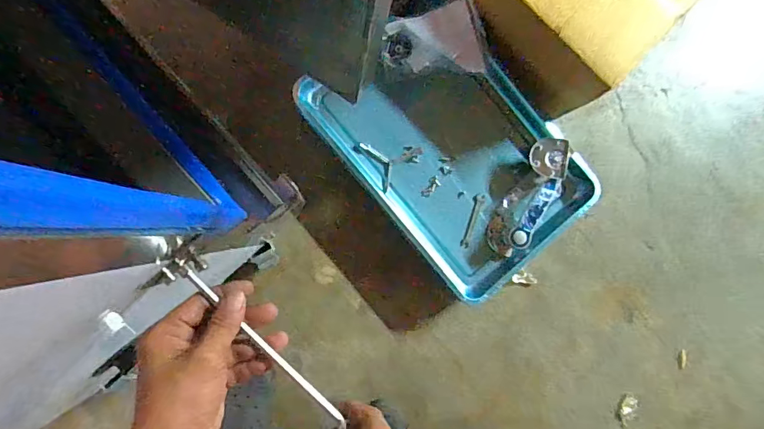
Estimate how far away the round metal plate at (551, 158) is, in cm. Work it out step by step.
Opposite edges: (528, 158), (569, 158)
True size ≈ 8.4 cm
Apparent size = 569 - 528 = 41 px
Focal length ≈ 460 px
Distance = focal length × true size / apparent size = 460 × 8.4 / 41 = 94.2 cm
